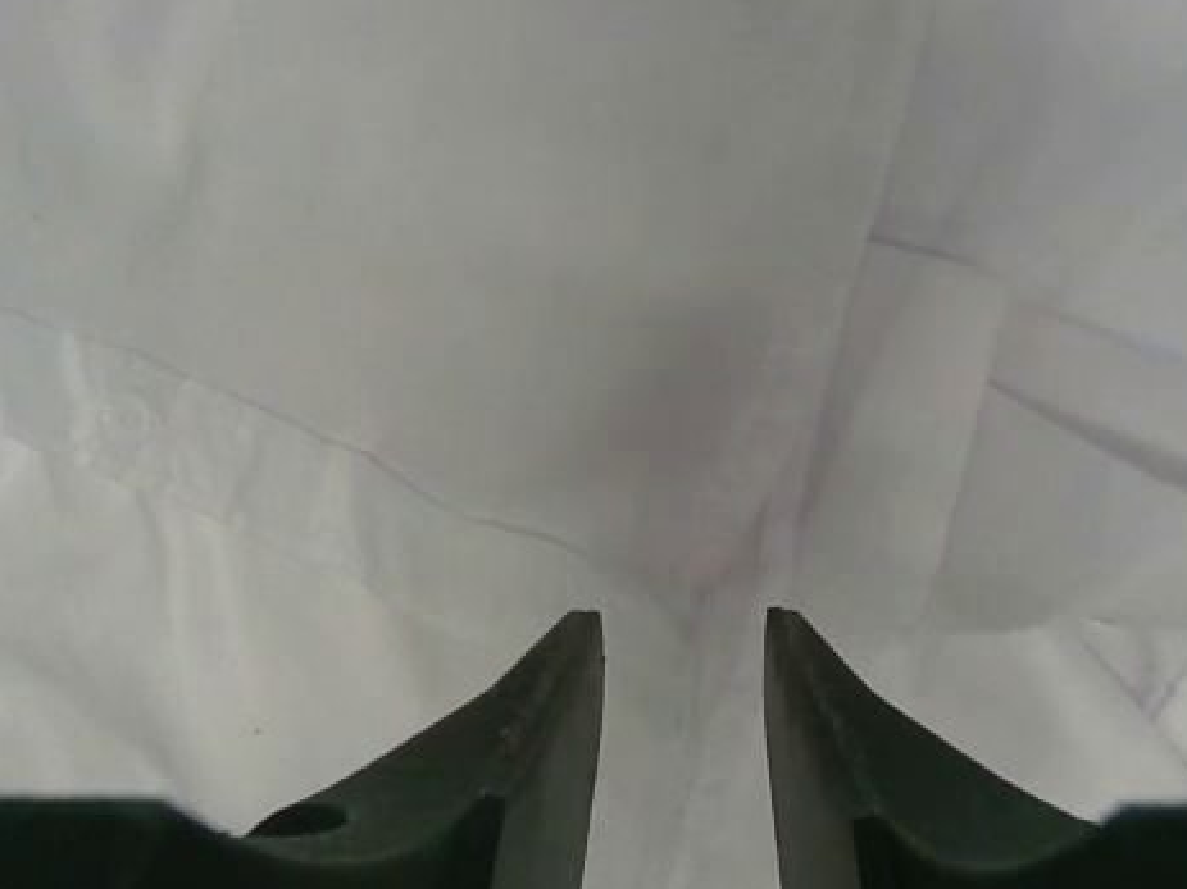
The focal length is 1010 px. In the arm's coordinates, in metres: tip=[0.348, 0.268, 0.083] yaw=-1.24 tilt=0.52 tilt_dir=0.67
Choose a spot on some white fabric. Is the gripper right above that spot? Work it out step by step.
White fabric: pixel (390, 272)
Going straight down, the gripper lands at: (744, 481)
Error right in the image: about -0.073 m
Error up in the image: about 0.041 m
Image right, in the arm's axes = (cos(yaw), sin(yaw)) = (cos(-1.24), sin(-1.24)) = (0.325, -0.946)
Image up, in the arm's axes = (-sin(yaw), cos(yaw)) = (0.946, 0.325)
Move = error right * image right + error up * image up = -0.073 * (0.325, -0.946) + 0.041 * (0.946, 0.325) = (0.015, 0.082) m
Target = tip + move = (0.348, 0.268) + (0.015, 0.082) = (0.363, 0.350) m
Distance to move = sqrt(0.015^2 + 0.082^2) = 0.083 m
Lined up (within 0.02 m)? 0.083 >= 0.02, so no
